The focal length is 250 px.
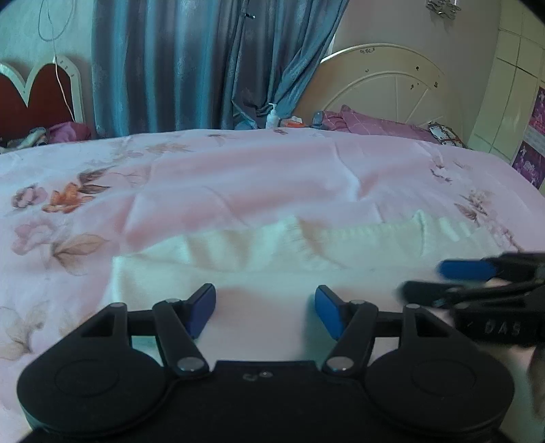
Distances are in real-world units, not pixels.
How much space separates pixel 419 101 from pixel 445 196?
175.2 centimetres

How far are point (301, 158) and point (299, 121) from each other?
3.794ft

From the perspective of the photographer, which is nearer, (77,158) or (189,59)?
(77,158)

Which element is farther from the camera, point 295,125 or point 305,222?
point 295,125

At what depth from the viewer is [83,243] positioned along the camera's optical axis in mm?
158

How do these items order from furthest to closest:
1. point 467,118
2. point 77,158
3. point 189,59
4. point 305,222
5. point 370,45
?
point 467,118 → point 370,45 → point 189,59 → point 77,158 → point 305,222

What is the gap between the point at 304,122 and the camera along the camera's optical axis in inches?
56.52

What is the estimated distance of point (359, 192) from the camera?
0.890 ft

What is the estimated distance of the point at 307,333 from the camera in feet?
0.46

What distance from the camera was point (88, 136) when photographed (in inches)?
41.71

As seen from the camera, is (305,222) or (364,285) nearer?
(364,285)

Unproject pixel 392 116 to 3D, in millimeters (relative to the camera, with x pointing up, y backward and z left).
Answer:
(836, -1542, -918)

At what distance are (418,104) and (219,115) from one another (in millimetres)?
1484

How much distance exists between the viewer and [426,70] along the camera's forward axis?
132.3 centimetres

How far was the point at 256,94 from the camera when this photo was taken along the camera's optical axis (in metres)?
1.26

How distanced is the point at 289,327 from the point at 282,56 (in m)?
1.43

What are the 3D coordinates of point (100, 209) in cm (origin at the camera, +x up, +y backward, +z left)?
(1.9, -18.5, 14.4)

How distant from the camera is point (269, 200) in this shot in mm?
234

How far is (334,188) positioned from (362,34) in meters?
1.53

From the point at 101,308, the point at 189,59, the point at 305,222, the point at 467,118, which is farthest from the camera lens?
the point at 467,118

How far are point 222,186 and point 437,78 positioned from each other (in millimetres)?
2144

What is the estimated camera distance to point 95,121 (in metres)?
1.06

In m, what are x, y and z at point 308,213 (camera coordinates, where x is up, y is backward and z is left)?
(0.016, -0.229, -0.038)
